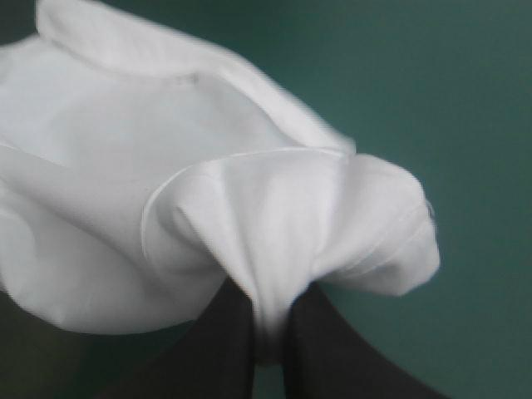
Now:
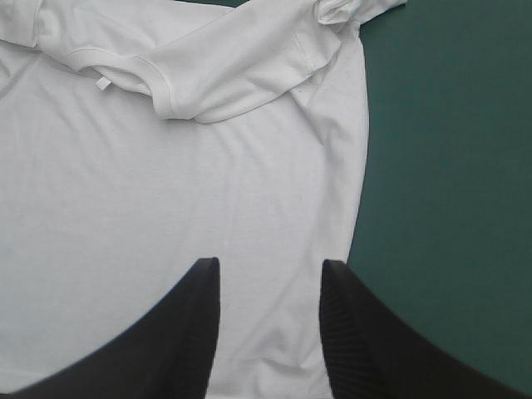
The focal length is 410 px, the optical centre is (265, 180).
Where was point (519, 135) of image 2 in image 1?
out of view
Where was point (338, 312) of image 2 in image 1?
on the gripper
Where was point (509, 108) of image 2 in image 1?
out of view
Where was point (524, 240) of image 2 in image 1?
out of view
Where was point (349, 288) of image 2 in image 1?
on the gripper
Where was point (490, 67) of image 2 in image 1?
out of view
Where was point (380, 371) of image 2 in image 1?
on the gripper
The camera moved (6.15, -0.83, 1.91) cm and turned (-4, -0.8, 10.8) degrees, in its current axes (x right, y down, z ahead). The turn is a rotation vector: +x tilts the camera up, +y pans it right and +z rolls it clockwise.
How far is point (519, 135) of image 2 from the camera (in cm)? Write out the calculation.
In image 1: out of view, so can't triangulate
Estimated depth: about 40.5 cm
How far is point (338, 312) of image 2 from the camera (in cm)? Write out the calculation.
In image 1: it moves with the camera, so can't triangulate
Estimated depth: about 9.7 cm
